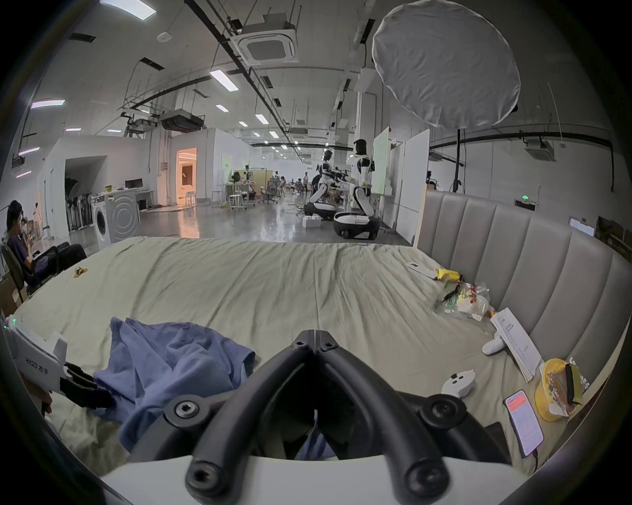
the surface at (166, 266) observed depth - 0.579 m.
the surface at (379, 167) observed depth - 3.460 m.
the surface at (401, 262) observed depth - 0.774 m.
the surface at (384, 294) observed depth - 0.533 m.
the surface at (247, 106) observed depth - 5.445 m.
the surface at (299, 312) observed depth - 0.441 m.
